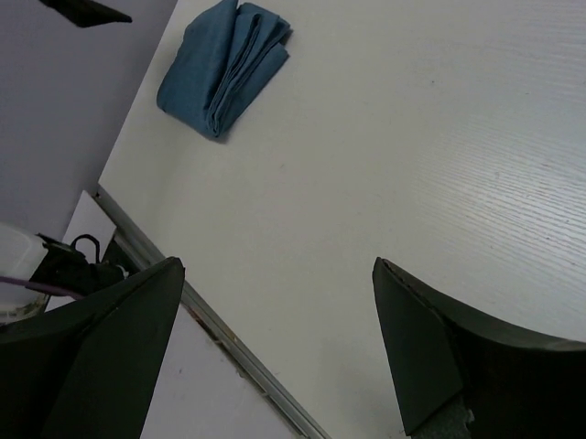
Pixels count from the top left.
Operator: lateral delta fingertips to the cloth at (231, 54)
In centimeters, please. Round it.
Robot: 8 centimetres to the left.
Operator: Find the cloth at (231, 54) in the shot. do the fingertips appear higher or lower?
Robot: Lower.
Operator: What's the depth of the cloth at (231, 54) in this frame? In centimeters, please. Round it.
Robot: About 50 centimetres.
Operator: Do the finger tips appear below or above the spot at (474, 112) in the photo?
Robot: Below.
